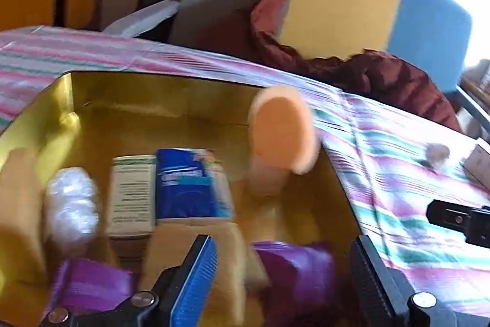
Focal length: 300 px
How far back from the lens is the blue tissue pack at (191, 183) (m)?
0.205 m from the camera.
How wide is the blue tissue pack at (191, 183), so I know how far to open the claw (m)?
Best guess: 0.053 m.
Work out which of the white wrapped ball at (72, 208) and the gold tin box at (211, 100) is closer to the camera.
The white wrapped ball is closer.
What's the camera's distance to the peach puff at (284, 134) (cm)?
The depth is 22.6 cm.
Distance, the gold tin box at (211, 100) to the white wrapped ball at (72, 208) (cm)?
Somewhere around 20.5 cm.
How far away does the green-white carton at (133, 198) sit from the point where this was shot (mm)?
Somewhere near 177 mm.
